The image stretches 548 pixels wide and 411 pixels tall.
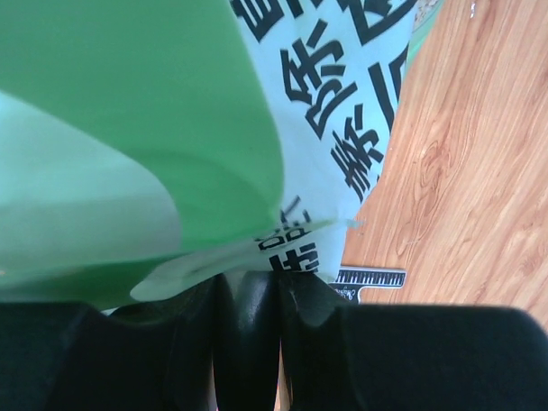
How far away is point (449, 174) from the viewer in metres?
0.322

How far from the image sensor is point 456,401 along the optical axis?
30 millimetres

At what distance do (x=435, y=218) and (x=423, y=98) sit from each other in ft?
0.440

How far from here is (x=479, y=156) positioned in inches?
12.55

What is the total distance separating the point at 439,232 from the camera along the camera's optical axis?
14.41 inches

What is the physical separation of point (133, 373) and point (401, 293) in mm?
420

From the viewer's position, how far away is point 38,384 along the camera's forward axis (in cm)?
3.0

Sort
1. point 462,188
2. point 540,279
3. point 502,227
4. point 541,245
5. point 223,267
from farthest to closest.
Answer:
1. point 540,279
2. point 541,245
3. point 502,227
4. point 462,188
5. point 223,267

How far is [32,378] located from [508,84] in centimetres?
34.7

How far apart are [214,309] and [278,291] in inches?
0.76

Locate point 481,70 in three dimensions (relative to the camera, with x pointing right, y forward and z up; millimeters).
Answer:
(160, 269, 104)

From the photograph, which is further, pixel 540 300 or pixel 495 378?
pixel 540 300

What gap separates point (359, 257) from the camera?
35.9 cm

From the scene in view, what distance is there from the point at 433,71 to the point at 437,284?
0.858 ft

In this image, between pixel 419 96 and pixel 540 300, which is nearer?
pixel 419 96

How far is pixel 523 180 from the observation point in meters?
0.351

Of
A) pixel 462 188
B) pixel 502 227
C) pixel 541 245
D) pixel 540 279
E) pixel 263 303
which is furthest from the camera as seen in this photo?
pixel 540 279

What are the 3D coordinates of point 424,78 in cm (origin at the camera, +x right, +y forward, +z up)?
(11.3, 26.2, 9.5)

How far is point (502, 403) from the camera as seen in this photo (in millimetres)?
30

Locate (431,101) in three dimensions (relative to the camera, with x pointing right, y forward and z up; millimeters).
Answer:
(123, 274, 82)

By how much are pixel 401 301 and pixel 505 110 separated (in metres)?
0.236

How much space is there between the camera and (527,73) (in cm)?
28.0

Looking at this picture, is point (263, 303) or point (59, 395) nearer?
point (59, 395)
